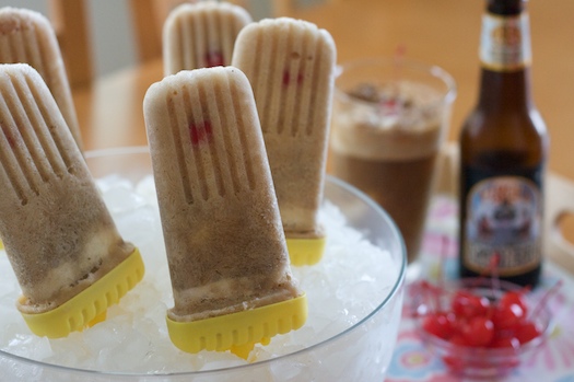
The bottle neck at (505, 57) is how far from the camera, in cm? 83.2
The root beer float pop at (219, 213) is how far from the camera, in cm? 57.7
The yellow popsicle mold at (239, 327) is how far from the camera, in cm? 58.4
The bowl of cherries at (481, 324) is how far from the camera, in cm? 77.4
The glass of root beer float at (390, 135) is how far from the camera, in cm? 87.6
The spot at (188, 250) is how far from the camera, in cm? 57.8
